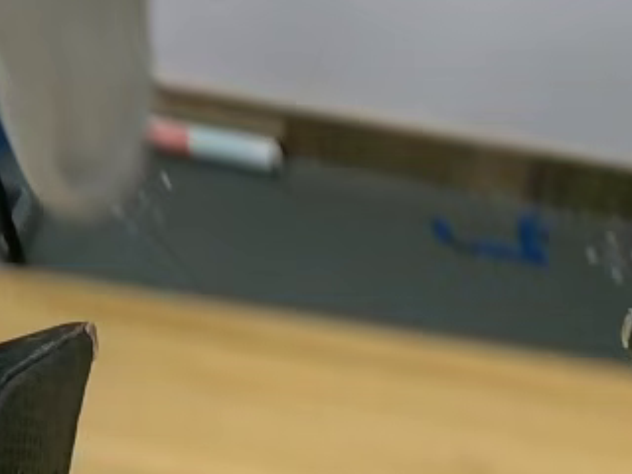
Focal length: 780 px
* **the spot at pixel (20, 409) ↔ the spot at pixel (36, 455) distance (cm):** 0.7
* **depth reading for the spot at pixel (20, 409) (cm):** 7.6
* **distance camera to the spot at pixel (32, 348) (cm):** 8.5
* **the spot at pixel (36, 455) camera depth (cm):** 8.0
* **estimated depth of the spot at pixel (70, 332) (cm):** 9.7
